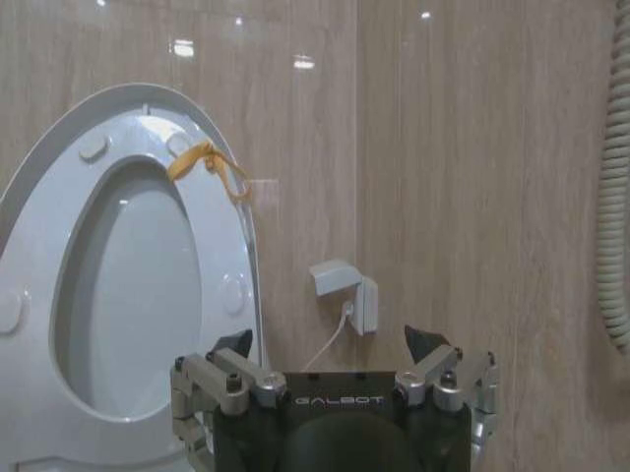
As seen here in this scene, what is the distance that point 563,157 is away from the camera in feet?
1.076

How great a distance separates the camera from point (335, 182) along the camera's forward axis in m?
0.864

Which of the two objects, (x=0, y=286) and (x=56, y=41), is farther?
(x=56, y=41)

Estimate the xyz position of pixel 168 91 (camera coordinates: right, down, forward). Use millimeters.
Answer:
(-263, -197, 564)

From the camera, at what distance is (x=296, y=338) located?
0.825 m

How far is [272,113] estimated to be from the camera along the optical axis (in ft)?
2.740

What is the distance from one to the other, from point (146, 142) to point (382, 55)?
540mm

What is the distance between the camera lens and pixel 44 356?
43.3 cm

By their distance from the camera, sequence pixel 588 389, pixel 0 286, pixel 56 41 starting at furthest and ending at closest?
pixel 56 41 → pixel 0 286 → pixel 588 389

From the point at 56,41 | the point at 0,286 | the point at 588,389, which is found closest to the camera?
the point at 588,389

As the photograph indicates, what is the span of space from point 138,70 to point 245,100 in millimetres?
256

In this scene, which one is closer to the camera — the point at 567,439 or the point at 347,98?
the point at 567,439

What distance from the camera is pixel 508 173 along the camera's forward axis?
39.8cm

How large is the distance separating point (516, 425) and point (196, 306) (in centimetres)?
48.3

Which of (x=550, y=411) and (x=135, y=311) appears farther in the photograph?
(x=135, y=311)

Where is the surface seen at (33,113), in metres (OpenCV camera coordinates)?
(-0.631, -0.212, 0.708)

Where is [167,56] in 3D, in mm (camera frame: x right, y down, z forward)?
(-367, -339, 780)

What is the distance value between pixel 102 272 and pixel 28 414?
16.8 centimetres

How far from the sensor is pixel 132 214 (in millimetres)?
538

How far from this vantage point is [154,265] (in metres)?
0.537

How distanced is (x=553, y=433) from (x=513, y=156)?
237 mm

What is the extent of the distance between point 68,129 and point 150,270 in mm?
219

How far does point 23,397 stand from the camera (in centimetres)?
42.7
